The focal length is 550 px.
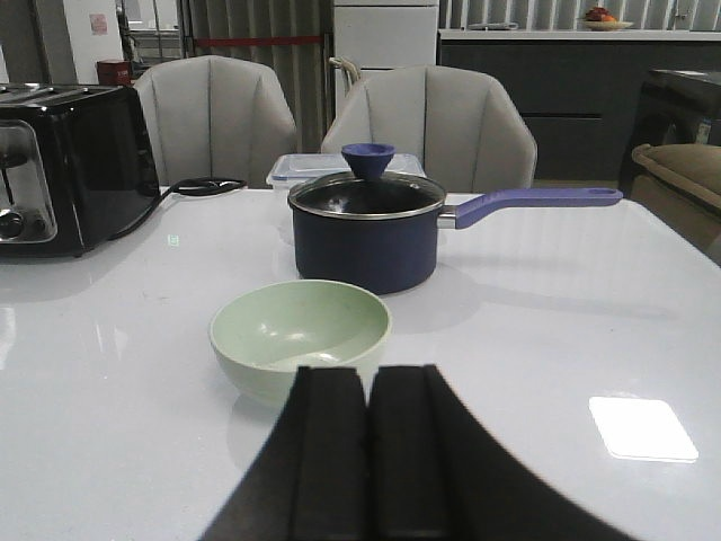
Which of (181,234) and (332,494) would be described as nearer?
(332,494)

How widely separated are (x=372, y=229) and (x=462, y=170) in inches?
33.95

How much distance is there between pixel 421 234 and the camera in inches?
22.18

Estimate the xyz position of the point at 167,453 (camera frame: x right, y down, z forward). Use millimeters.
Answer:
(-126, 130, 371)

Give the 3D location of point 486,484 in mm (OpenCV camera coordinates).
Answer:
(18, 31, 76)

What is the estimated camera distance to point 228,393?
0.431 m

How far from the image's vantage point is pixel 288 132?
148.5cm

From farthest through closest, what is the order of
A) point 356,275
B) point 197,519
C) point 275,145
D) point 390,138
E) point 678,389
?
1. point 275,145
2. point 390,138
3. point 356,275
4. point 678,389
5. point 197,519

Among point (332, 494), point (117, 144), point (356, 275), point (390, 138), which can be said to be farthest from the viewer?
point (390, 138)

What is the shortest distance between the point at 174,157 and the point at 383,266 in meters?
1.183

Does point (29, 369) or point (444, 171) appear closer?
point (29, 369)

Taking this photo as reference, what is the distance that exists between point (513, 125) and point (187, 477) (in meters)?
1.111

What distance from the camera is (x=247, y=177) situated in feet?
5.109

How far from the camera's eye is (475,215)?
591mm

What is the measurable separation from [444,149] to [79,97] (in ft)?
2.866

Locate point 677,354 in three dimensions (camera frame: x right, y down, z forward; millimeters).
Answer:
(278, 84, 485)

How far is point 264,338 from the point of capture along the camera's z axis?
47.0 cm

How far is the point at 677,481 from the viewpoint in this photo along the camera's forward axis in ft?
1.152

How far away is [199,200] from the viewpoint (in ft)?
2.913

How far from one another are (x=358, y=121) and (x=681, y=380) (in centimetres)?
99.6

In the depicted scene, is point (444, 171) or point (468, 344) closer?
point (468, 344)

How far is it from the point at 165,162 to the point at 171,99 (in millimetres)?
174

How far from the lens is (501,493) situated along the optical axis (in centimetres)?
7.4
